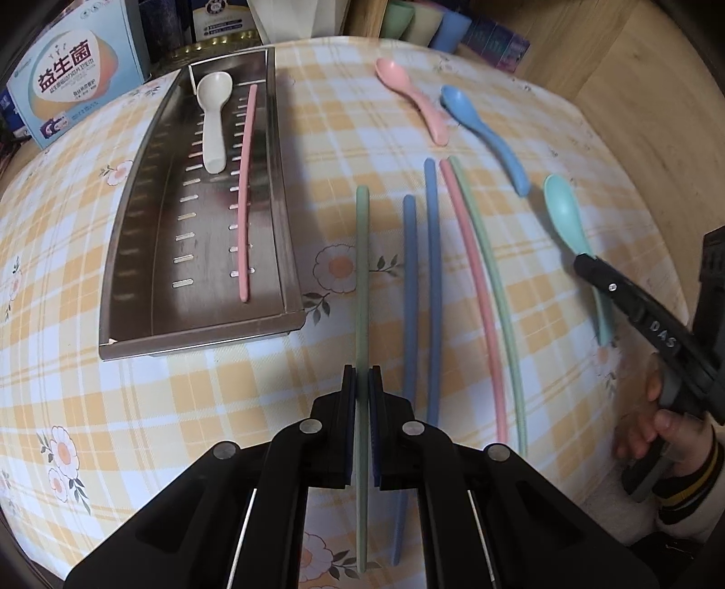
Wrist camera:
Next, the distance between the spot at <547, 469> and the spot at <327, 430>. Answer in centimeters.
Approximately 16.4 cm
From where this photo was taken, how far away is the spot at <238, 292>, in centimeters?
Approximately 14.0 cm
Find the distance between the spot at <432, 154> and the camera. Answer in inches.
Approximately 7.9 in
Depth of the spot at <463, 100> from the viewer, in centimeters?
Approximately 22.1 cm
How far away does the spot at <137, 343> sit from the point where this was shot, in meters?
Approximately 0.085 m
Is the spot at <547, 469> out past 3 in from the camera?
Yep
